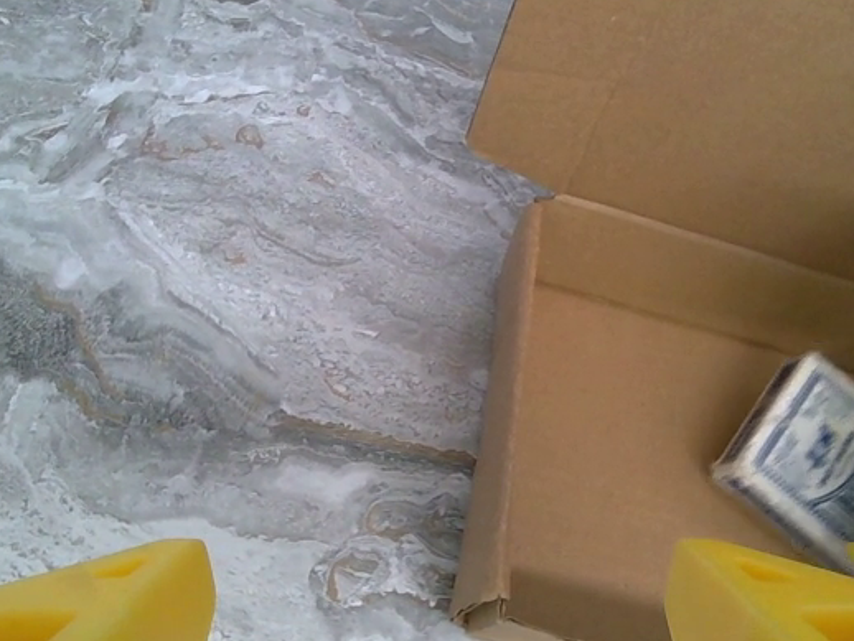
Is the plain brown cardboard paper box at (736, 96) inside 3 inches of the manipulator's finger tips? Answer yes or no.
No
